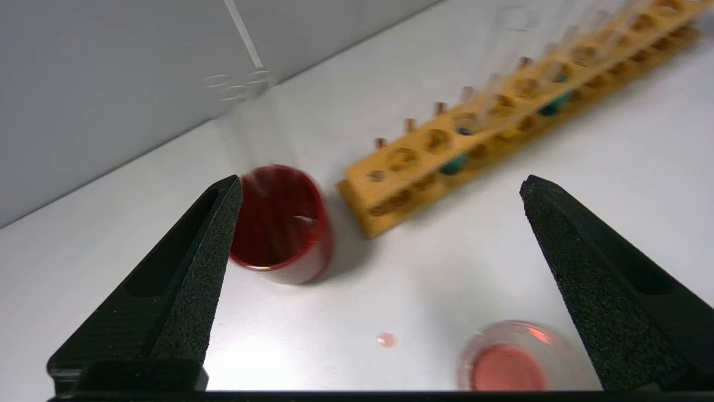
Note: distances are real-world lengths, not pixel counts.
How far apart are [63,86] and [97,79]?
26 mm

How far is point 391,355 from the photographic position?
0.979 feet

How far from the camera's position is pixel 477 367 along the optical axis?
0.286m

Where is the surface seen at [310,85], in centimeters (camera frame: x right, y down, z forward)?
(-5.0, -13.1, 42.0)

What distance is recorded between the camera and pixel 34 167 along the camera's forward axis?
1.163 feet

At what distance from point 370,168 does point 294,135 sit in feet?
0.510

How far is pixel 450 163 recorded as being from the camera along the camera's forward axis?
1.051 feet

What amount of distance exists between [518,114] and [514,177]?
3.52 inches

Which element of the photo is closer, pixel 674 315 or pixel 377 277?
pixel 674 315

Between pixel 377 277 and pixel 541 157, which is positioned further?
pixel 541 157

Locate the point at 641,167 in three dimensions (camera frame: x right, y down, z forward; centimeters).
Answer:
(27.4, -2.9, 33.9)

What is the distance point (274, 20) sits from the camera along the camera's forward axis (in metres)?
0.355

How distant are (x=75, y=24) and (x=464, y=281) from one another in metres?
0.376

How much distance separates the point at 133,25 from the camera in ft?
0.965

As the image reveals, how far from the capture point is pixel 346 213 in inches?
13.83

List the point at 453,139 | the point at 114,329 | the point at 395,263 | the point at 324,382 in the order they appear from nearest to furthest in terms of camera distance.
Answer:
the point at 114,329 → the point at 453,139 → the point at 324,382 → the point at 395,263

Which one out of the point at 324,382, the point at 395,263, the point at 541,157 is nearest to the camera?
the point at 324,382

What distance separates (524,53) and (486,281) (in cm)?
26.5

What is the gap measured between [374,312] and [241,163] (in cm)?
21.0

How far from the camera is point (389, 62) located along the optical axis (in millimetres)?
421

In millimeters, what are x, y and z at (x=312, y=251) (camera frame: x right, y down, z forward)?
(-29, 38, 258)

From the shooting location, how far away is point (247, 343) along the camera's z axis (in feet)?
1.033

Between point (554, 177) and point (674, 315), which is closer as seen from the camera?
point (674, 315)
